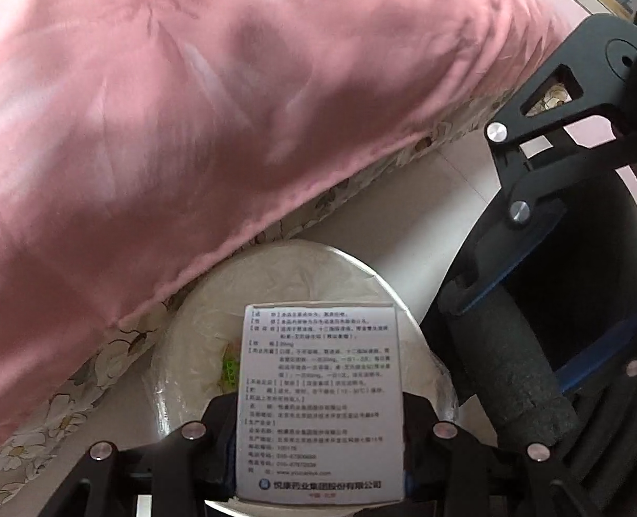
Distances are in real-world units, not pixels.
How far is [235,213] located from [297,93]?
0.200ft

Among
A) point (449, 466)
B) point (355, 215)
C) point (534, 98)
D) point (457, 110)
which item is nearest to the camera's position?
point (449, 466)

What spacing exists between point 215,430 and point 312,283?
0.878ft

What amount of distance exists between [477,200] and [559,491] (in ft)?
2.79

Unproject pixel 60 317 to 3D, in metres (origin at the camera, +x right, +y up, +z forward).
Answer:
(-0.097, -0.019, 0.090)

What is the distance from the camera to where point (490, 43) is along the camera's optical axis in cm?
18.5

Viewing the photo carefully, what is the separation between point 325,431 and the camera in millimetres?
69

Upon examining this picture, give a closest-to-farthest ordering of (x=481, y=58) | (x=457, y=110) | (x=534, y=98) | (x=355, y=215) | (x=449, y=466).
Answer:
(x=449, y=466) → (x=534, y=98) → (x=481, y=58) → (x=457, y=110) → (x=355, y=215)

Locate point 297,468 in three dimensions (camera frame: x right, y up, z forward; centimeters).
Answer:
(-0.5, -4.9, 6.4)

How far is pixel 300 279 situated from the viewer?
338mm

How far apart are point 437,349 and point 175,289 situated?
286 mm

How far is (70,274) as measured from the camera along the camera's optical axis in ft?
0.28

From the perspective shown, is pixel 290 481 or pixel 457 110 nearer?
pixel 290 481

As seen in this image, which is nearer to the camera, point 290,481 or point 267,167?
point 290,481

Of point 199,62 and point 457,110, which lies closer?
point 199,62

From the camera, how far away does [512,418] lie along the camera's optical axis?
8.3cm

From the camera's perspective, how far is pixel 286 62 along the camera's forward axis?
0.11m

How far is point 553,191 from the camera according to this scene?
0.270 feet

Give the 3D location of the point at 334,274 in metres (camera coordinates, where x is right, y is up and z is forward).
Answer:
(0.016, -0.015, 0.312)

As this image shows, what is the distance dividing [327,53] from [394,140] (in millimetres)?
103

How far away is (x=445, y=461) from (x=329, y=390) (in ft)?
0.12

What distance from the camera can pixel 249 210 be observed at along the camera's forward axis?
0.15 metres

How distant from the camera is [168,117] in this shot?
86 millimetres
